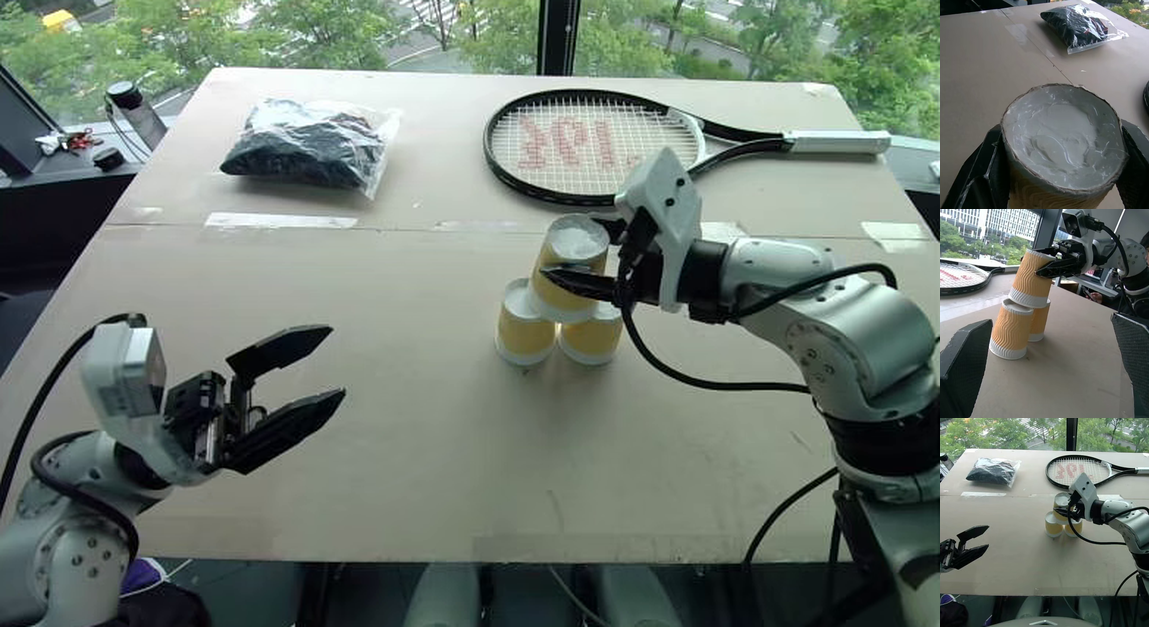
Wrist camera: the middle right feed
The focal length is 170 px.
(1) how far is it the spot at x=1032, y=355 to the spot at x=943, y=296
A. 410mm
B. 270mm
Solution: B
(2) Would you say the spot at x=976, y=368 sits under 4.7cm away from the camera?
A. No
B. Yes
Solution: A
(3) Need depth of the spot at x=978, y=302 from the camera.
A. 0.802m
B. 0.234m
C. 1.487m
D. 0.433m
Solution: D
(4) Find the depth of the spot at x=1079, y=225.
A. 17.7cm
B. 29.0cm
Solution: B
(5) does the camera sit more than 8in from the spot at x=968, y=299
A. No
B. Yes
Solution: B
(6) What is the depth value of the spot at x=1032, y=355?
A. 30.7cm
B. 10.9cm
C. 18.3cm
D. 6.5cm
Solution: A
